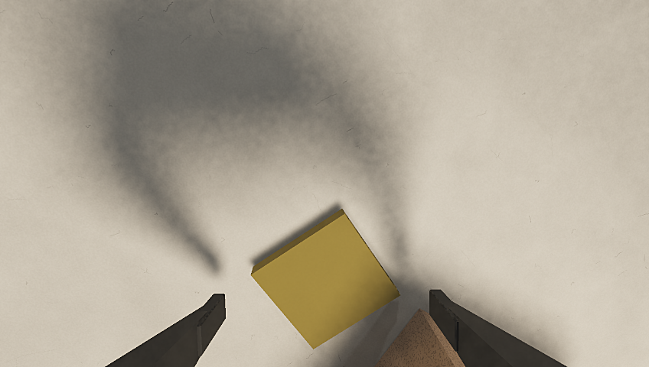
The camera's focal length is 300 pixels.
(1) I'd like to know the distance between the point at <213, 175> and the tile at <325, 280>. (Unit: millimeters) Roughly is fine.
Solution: The distance is about 70 mm.
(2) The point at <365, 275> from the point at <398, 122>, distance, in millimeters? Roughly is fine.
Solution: About 72 mm, straight-line.
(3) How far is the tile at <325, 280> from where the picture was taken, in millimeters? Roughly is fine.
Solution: Approximately 138 mm.
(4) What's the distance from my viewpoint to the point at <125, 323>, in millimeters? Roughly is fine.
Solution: The camera is 144 mm from the point at <125, 323>.
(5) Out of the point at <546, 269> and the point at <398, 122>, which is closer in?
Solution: The point at <398, 122> is nearer.
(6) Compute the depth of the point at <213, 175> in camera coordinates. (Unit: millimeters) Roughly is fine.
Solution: Depth: 130 mm.
